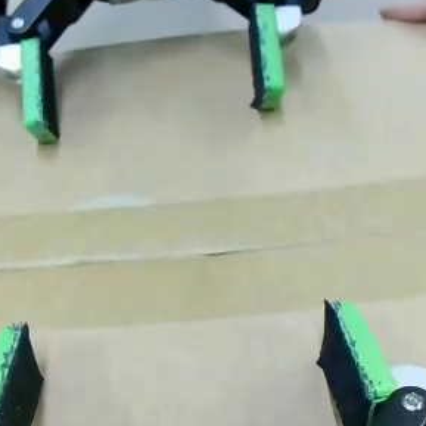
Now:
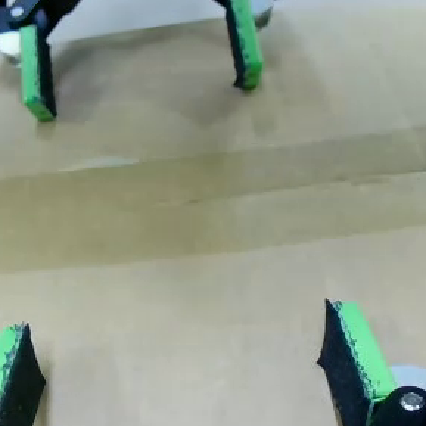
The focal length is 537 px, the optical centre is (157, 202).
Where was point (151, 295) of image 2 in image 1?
[169, 359]
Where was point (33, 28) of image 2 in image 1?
[35, 42]
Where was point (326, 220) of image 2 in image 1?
[362, 274]
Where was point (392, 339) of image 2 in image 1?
out of view
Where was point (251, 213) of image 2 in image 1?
[280, 263]
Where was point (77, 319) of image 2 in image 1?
[87, 383]
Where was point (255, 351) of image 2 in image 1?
out of view
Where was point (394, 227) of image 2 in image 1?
out of view
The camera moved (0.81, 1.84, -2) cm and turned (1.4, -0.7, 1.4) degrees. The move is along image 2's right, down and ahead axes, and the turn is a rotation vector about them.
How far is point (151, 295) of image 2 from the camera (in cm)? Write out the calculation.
In image 1: (169, 359)
Lens distortion: too large to triangulate
Depth ≈ 16.4 cm
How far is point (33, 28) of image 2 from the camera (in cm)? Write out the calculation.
In image 1: (35, 42)
Lens distortion: too large to triangulate
Depth ≈ 21.7 cm
